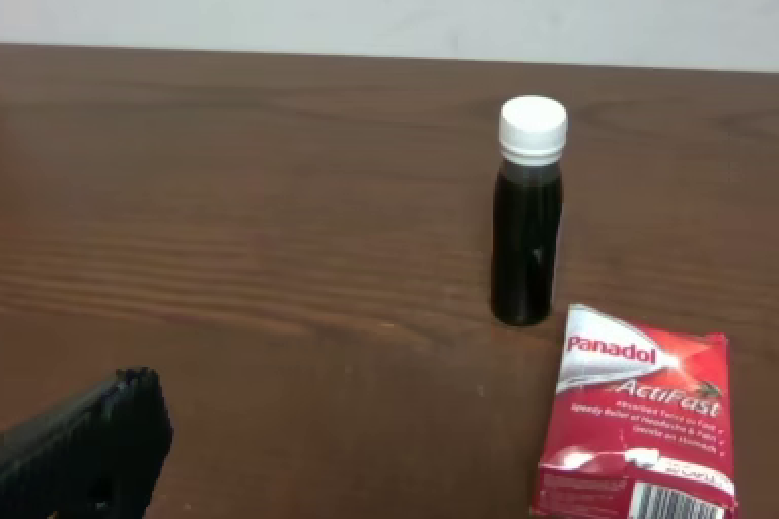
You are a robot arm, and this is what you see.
**What's the grasp width for the white cap, in millimetres?**
28

**What's the as-the-crow-flies distance from the white cap at [532, 118] to the red Panadol packet at [635, 463], in millimetres?**
141

**the depth at the red Panadol packet, in millimetres?**
232

